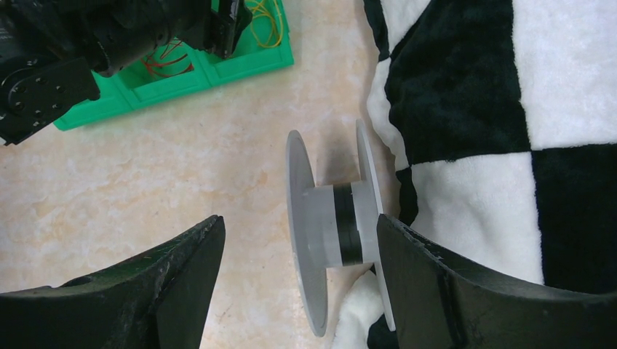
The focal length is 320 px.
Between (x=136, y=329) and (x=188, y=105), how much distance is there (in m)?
0.448

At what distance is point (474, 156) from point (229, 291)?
13.41 inches

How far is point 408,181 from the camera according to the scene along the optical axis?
14.25 inches

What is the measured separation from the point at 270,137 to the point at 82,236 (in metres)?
0.318

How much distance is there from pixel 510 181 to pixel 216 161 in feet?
1.181

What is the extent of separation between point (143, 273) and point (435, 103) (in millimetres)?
263

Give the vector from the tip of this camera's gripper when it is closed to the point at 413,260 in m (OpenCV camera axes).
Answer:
(0.038, 0.006, -0.048)

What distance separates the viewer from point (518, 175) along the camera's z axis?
0.740 feet

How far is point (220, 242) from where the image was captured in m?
0.139

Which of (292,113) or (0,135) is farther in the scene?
(292,113)

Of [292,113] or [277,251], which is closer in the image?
[277,251]

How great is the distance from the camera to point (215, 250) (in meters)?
0.132

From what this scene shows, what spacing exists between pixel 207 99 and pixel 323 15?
0.213 meters

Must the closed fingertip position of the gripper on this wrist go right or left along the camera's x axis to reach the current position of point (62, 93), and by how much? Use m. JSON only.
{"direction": "left", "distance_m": 0.181}

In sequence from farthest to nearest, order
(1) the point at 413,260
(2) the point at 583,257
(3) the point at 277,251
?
(3) the point at 277,251 > (2) the point at 583,257 > (1) the point at 413,260

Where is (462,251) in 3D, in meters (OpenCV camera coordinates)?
(0.122, 0.060, 0.248)

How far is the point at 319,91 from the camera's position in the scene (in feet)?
1.469

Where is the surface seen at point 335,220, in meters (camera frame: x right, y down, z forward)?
(0.023, 0.039, 0.277)

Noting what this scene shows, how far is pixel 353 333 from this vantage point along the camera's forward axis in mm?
358

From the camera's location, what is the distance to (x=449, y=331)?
0.076 meters

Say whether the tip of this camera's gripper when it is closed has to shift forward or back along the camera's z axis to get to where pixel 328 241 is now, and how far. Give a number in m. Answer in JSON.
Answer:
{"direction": "forward", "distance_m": 0.127}

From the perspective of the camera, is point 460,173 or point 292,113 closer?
point 460,173

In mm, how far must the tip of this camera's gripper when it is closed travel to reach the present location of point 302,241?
118

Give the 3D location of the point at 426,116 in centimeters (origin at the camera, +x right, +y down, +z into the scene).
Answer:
(10.4, -5.3, 27.8)

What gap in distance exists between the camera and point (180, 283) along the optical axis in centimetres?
9.5

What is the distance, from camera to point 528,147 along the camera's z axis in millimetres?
224

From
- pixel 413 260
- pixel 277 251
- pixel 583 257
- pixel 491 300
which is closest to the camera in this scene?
pixel 491 300
